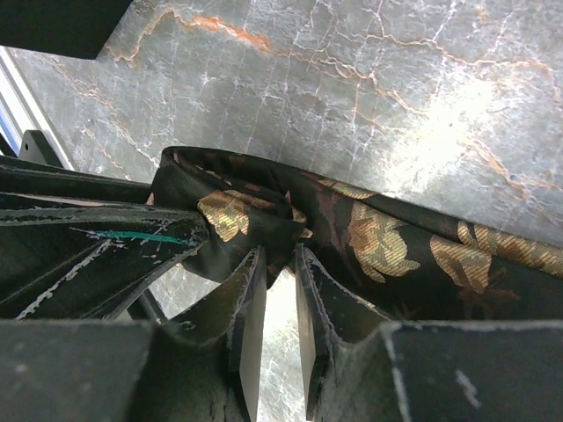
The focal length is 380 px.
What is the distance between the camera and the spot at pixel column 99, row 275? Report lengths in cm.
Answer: 12.3 centimetres from the camera.
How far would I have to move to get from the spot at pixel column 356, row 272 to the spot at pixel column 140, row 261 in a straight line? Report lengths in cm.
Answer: The distance is about 7.6 centimetres.
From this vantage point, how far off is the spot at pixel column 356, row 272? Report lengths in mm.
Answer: That's 137 millimetres.
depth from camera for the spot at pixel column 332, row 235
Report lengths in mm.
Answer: That's 142 millimetres.
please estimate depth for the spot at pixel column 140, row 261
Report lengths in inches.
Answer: The spot at pixel column 140, row 261 sits about 5.1 inches away.
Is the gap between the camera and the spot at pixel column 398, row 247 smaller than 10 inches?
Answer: yes
